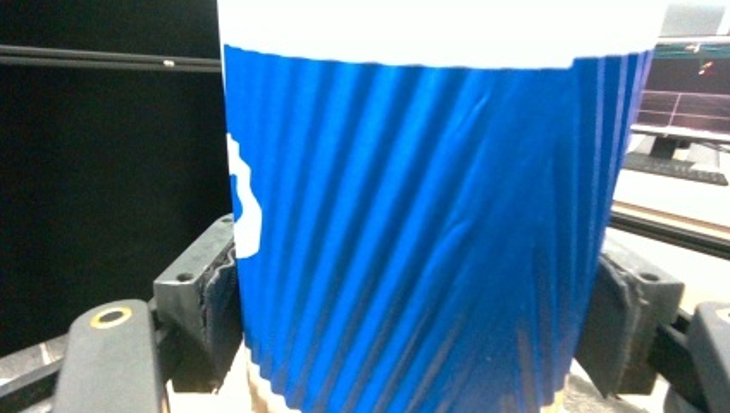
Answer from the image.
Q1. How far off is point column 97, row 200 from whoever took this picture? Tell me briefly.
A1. Depth: 108.9 cm.

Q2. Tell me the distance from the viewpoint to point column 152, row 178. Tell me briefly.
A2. I'd estimate 117.6 cm.

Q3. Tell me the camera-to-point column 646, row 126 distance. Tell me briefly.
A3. Close to 154.1 cm.

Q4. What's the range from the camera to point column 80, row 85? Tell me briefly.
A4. That's 96.4 cm.

